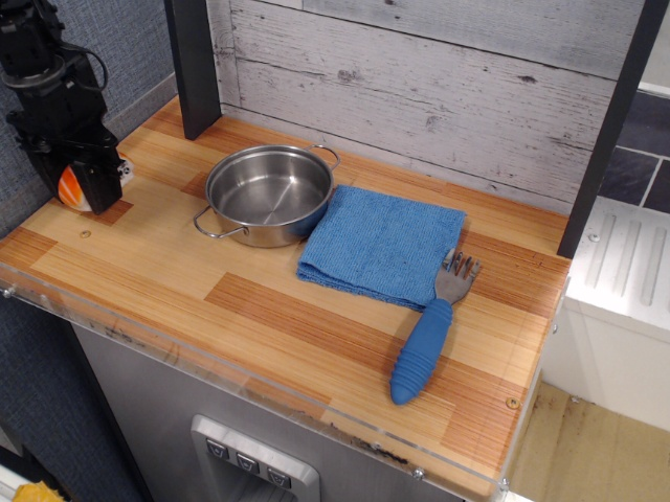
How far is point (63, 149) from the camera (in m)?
0.46
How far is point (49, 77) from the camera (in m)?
0.40
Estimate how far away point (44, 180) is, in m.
0.47
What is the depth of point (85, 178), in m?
0.44
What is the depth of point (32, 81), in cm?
39.9
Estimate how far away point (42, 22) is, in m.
0.39
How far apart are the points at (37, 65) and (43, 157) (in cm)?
7.9
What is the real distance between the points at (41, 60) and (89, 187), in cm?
9.1
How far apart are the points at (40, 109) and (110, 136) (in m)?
0.05
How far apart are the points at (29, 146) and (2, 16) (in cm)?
9.6
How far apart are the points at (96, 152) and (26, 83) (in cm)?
6.2
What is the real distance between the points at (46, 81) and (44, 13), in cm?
4.1
